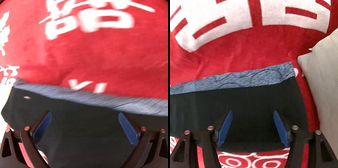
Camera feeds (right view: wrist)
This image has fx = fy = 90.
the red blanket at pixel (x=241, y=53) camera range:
18.7 centimeters.
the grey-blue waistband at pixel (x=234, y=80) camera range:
18.1 centimeters.
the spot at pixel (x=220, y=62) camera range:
20.0 centimeters.
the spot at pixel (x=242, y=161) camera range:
12.4 centimeters.
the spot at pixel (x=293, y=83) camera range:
15.9 centimeters.
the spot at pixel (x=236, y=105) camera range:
15.9 centimeters.
